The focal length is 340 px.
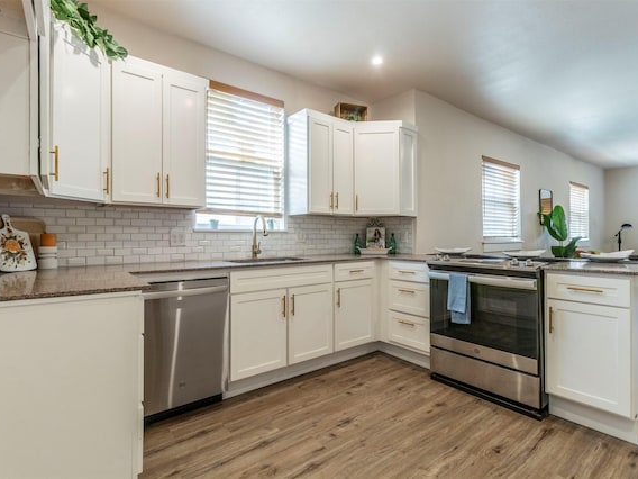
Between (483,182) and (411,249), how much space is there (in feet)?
5.81

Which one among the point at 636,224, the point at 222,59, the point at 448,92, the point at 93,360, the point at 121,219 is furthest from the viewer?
the point at 636,224

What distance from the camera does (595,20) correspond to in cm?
253

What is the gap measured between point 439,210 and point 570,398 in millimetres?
2277

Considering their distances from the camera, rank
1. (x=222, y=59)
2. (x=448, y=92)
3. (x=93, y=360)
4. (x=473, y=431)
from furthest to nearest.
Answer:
(x=448, y=92)
(x=222, y=59)
(x=473, y=431)
(x=93, y=360)

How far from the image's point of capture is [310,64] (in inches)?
125

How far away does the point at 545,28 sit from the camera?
2.63 meters

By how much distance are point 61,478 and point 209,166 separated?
2.23 m

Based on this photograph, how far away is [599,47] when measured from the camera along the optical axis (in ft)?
9.50

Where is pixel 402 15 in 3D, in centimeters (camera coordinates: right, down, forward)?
(60, -160, 244)

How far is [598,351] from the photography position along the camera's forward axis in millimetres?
2022

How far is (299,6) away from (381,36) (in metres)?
0.74

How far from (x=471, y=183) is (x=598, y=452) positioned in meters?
3.19

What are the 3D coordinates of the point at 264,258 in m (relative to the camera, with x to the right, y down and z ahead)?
(-0.51, 0.17, 3.15)

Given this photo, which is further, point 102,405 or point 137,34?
point 137,34

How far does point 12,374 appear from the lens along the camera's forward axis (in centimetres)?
115

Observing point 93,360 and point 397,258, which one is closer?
point 93,360

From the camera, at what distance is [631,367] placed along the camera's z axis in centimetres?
192

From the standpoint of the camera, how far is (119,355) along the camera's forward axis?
137 cm

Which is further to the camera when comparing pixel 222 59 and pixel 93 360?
pixel 222 59

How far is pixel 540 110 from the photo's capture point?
4316 millimetres

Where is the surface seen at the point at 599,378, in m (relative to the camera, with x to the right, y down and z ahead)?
(1.64, 0.81, 2.02)

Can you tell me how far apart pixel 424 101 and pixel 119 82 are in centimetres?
298
